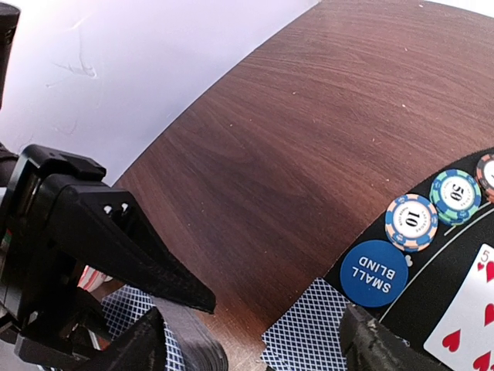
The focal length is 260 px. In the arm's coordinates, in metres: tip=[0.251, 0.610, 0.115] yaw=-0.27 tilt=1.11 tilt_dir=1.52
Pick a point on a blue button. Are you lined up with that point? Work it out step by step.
Blue button: at (374, 270)
Going straight down, the gripper lands at: (307, 334)
Gap right in the image ≈ 0.052 m
Gap up in the image ≈ 0.036 m
Image right, in the arm's axes = (cos(yaw), sin(yaw)) = (cos(-0.27), sin(-0.27)) = (0.964, -0.267)
Image up, in the arm's axes = (-sin(yaw), cos(yaw)) = (0.267, 0.964)
Move = gap right × image right + gap up × image up = 0.052 × (0.964, -0.267) + 0.036 × (0.267, 0.964) = (0.060, 0.021) m
New position = tip + move = (0.251, 0.610) + (0.060, 0.021) = (0.311, 0.631) m
Distance to move = √(0.060² + 0.021²) = 0.064 m
Lined up (within 0.02 m)? 0.064 ≥ 0.02, so no
